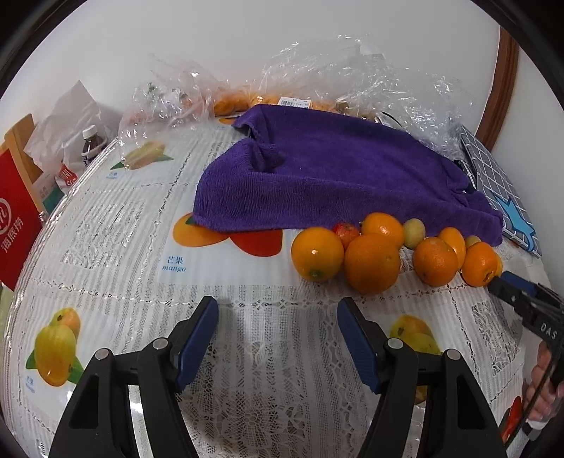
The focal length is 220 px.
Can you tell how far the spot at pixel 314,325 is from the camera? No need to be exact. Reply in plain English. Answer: Somewhere near 0.12 m.
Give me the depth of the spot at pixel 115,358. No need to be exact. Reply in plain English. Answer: Roughly 0.06 m.
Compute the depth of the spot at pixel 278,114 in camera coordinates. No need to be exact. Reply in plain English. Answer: 0.27 m from the camera.
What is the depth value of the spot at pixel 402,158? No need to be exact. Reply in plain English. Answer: Its depth is about 0.28 m.
